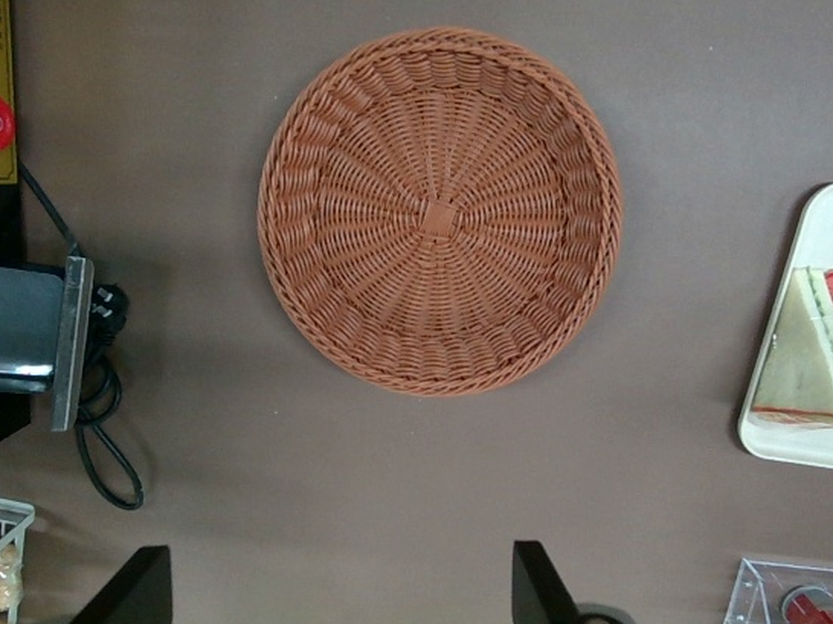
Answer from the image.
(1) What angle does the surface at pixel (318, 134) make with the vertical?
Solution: ~36 degrees
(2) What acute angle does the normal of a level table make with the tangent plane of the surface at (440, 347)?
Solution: ~49 degrees
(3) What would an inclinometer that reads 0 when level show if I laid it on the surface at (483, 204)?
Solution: ~2 degrees
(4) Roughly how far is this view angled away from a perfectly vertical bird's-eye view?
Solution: ~13 degrees
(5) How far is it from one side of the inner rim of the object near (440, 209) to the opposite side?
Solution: ~274 mm
